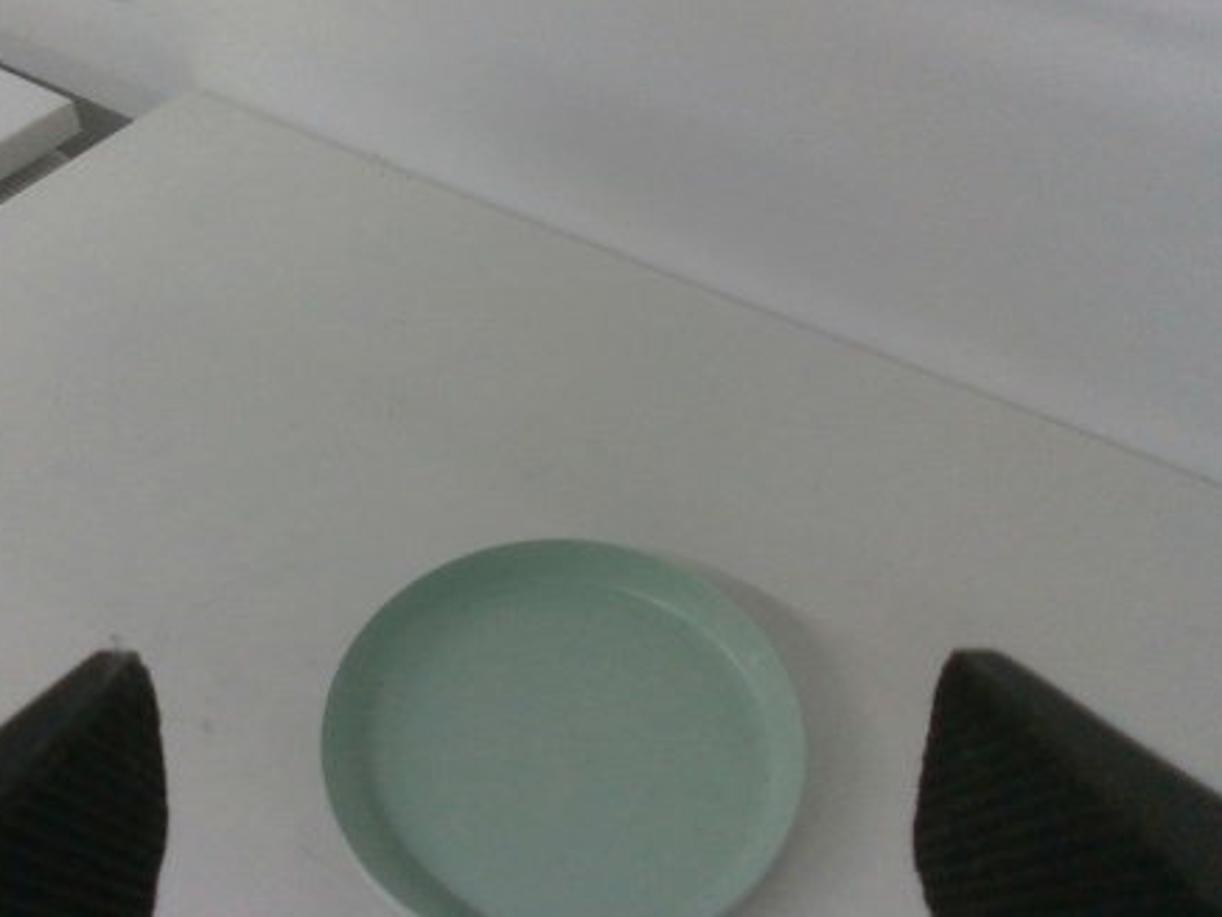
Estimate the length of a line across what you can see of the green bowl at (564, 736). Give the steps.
Real size ≈ 18.9 cm
Opposite edges: (323, 727), (802, 727)
Size in pixels = 802 - 323 = 479 px
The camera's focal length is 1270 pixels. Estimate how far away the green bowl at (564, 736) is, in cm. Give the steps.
Distance from the camera = focal length · real size / size in pixels = 1270 · 18.9 / 479 = 50.1 cm
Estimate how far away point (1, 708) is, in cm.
53.9
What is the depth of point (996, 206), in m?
0.568
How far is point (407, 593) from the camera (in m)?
0.543
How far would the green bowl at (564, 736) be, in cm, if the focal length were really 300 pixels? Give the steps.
Distance from the camera = focal length · real size / size in pixels = 300 · 18.9 / 479 = 11.8 cm
